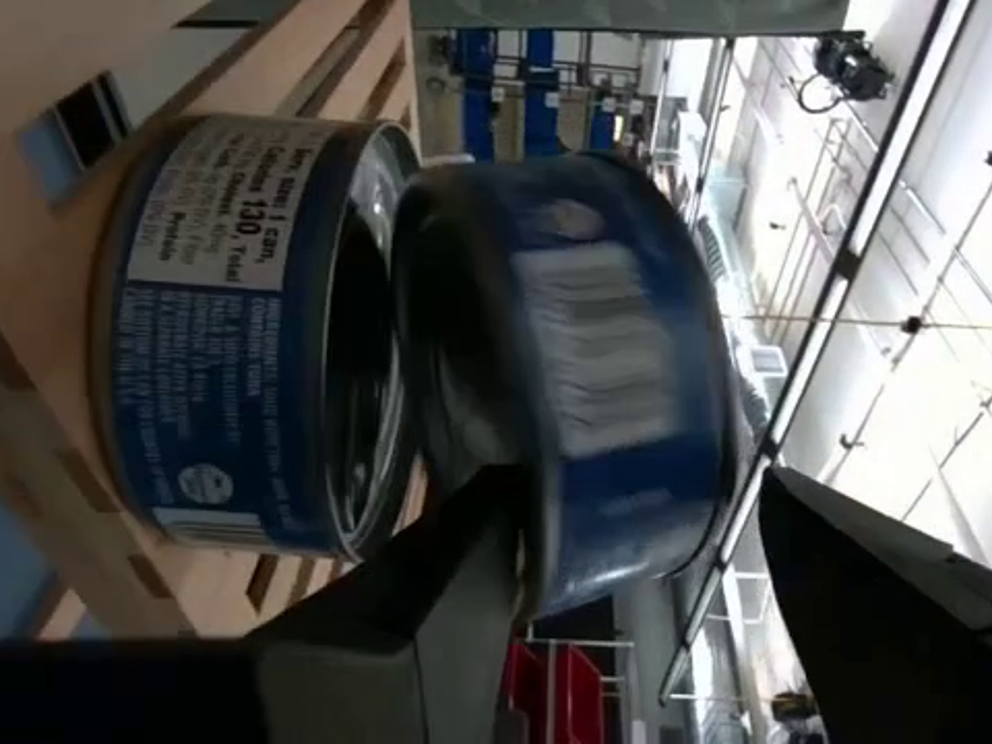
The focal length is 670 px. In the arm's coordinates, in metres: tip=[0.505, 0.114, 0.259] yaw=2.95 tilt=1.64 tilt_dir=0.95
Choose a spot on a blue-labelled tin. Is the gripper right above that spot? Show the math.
Blue-labelled tin: at (596, 373)
Going straight down, the gripper lands at: (318, 461)
Error right in the picture ≈ 0.018 m
Error up in the picture ≈ -0.008 m, ignoring height (the point only appears above the landing spot because of the viewpoint)
Picture right, in the arm's axes = (cos(yaw), sin(yaw)) = (cos(2.95), sin(2.95)) = (-0.982, 0.190)
Picture up, in the arm's axes = (-sin(yaw), cos(yaw)) = (-0.190, -0.982)
Move = error right × picture right + error up × picture up = 0.018 × (-0.982, 0.190) + (-0.008) × (-0.190, -0.982) = (-0.016, 0.011) m
Goal = tip + move = (0.505, 0.114) + (-0.016, 0.011) = (0.489, 0.125) m
Length of the move = √((-0.016)² + 0.011²) = 0.019 m
Lined up (within 0.02 m)? 0.019 < 0.02, so yes
